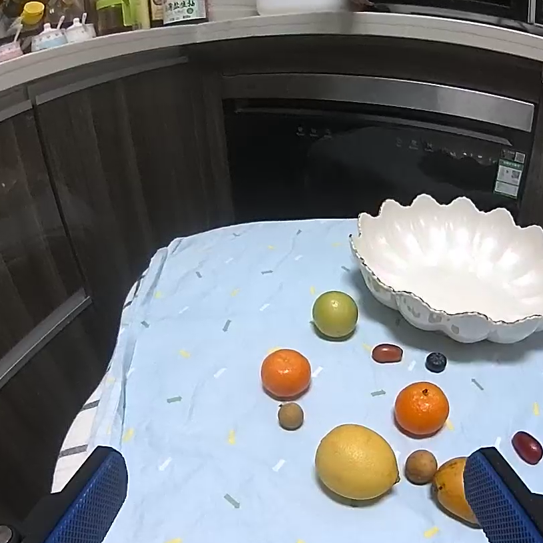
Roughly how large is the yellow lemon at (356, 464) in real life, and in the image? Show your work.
Actual size ≈ 5.7 cm
Opposite edges: (328, 493), (383, 437)
Size in the image = √((383 - 328)² + (493 - 437)²) = 78 px
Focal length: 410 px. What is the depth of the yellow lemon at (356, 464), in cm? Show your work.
Depth = focal length × actual size / size in the image = 410 × 5.7 / 78 = 30.0 cm
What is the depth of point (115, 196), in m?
0.63
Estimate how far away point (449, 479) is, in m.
0.28
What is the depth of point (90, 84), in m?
0.49
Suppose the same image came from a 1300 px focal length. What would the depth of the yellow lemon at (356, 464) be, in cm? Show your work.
Depth = focal length × actual size / size in the image = 1300 × 5.7 / 78 = 95.0 cm
